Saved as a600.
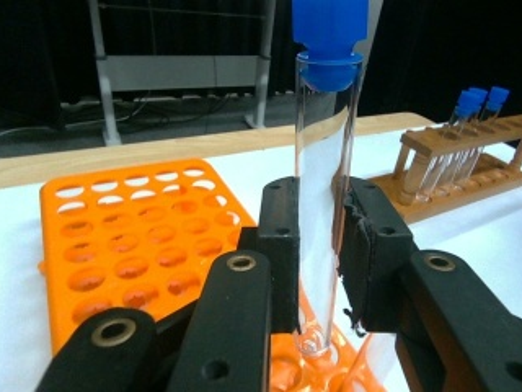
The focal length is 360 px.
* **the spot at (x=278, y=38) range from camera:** 2262 mm
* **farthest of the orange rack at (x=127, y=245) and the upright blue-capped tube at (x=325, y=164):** the orange rack
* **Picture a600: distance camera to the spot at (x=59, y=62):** 1881 mm
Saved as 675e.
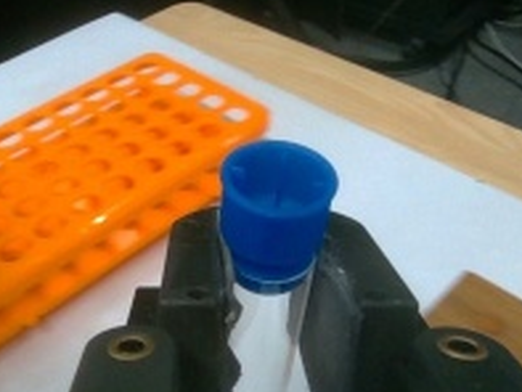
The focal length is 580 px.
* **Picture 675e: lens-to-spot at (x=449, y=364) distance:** 68 mm
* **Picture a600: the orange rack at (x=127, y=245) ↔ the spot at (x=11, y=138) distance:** 1813 mm
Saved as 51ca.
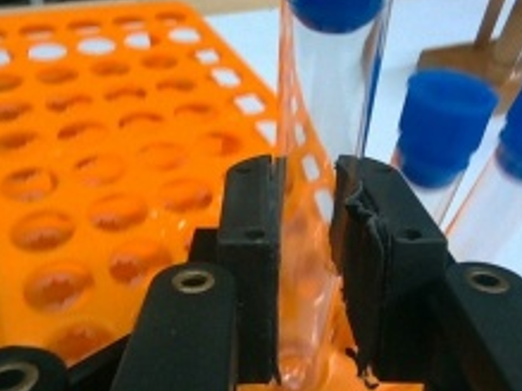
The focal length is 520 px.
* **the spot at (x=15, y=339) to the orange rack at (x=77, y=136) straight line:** 88 mm
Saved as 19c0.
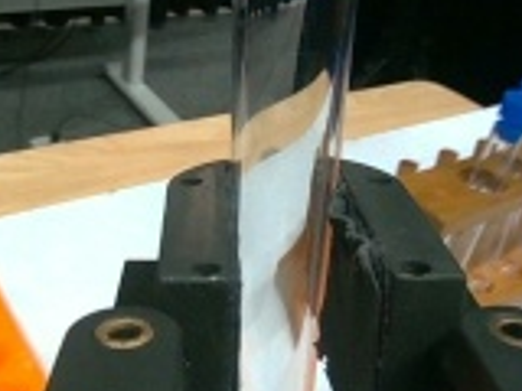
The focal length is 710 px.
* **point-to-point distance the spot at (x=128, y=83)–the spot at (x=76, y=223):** 1601 mm
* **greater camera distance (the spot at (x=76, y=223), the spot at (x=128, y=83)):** the spot at (x=128, y=83)
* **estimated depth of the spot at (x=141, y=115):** 1872 mm
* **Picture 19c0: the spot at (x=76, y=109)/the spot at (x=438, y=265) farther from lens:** the spot at (x=76, y=109)
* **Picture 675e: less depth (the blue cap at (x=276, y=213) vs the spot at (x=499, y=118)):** the blue cap at (x=276, y=213)
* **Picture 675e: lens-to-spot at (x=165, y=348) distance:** 67 mm
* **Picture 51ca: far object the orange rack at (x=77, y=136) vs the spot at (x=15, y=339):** the orange rack at (x=77, y=136)
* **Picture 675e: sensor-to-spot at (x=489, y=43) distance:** 1809 mm
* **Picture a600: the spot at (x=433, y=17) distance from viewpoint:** 1216 mm
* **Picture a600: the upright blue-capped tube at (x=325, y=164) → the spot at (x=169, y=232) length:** 175 mm
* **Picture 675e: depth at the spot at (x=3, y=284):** 264 mm
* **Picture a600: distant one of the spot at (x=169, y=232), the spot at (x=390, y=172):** the spot at (x=390, y=172)
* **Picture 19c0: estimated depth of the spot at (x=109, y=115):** 1858 mm
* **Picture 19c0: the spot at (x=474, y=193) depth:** 317 mm
